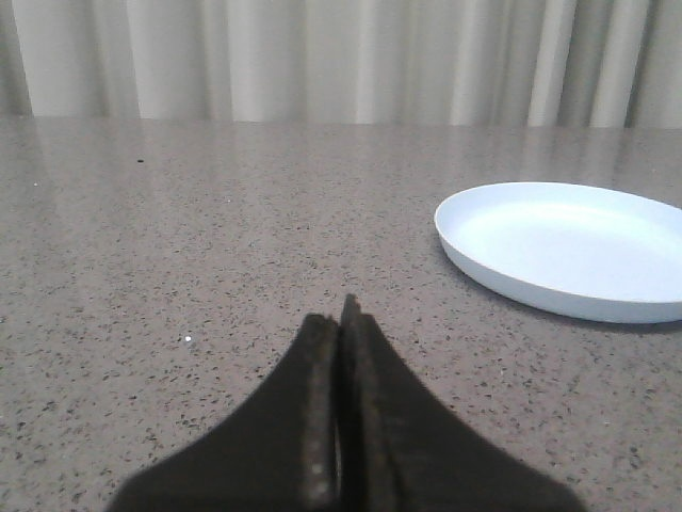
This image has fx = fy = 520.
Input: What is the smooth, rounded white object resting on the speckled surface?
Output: It is a shallow white dish or plate.
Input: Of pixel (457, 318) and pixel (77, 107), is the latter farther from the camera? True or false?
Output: True
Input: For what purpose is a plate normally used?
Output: A plate is normally used for holding or serving food.
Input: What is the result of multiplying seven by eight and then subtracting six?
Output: Fifty.
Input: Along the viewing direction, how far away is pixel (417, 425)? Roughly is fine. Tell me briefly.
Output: Somewhere near 7 cm.
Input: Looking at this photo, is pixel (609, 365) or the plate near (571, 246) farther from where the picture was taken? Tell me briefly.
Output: The plate near (571, 246) is further away.
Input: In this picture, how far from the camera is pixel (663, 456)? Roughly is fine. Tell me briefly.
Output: Approximately 20 cm.
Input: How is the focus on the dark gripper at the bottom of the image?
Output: Mostly blurred.
